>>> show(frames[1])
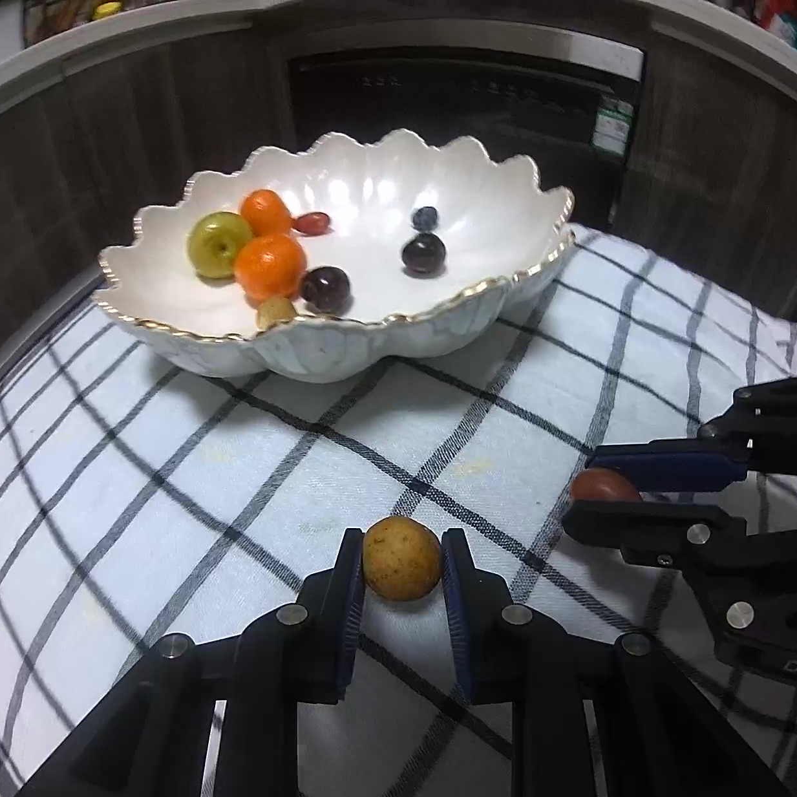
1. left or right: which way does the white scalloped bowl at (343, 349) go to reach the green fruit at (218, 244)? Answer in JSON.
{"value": "left"}
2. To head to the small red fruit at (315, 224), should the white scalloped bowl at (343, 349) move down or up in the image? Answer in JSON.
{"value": "up"}
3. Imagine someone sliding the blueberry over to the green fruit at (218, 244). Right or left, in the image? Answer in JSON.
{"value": "left"}
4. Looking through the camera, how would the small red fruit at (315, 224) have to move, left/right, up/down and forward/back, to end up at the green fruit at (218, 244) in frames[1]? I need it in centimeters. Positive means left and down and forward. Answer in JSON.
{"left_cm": 5.3, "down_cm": 3.6, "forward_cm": -4.8}
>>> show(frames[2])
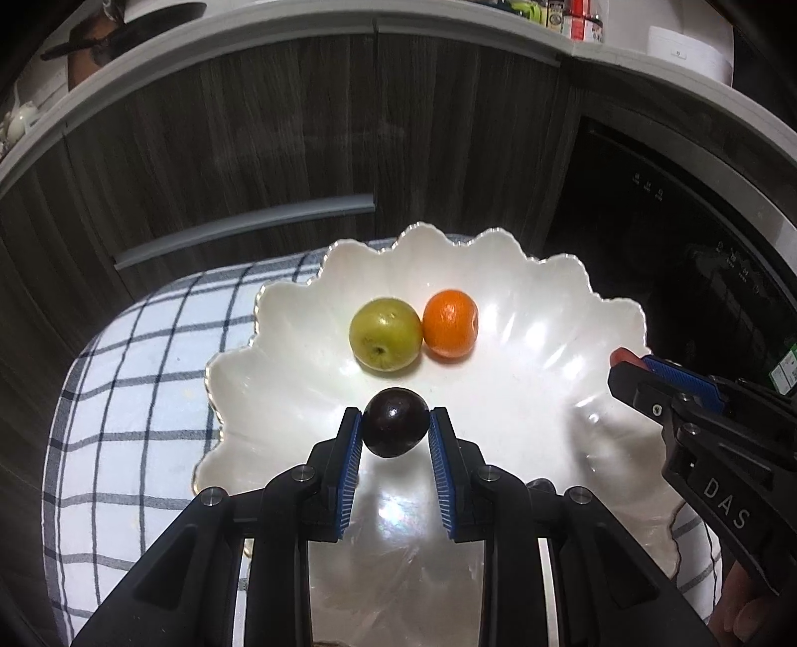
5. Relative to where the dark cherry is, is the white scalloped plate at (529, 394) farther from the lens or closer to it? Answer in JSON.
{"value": "farther"}
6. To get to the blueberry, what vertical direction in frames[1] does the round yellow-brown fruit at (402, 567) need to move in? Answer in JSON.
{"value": "up"}
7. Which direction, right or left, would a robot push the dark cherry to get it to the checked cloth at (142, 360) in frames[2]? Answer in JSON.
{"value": "left"}
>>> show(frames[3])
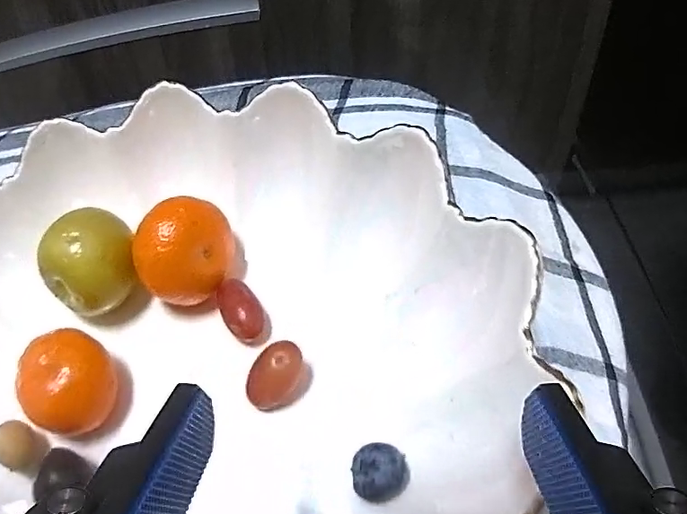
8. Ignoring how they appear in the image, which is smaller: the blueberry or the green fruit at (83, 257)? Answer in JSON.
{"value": "blueberry"}
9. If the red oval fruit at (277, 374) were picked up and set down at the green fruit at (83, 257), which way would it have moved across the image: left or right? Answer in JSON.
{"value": "left"}
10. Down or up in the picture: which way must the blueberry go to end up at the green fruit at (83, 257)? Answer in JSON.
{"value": "up"}
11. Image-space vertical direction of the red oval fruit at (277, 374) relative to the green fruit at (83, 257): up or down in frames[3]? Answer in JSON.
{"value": "down"}
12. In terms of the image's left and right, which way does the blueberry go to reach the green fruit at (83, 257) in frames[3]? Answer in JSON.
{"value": "left"}
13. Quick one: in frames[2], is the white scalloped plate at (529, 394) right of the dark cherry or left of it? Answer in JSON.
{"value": "right"}
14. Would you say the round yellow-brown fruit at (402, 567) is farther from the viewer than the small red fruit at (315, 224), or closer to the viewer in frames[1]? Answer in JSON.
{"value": "closer"}
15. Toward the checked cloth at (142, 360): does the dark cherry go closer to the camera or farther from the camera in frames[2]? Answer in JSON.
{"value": "farther"}
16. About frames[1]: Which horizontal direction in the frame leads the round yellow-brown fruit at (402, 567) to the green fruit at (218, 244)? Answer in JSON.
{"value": "left"}
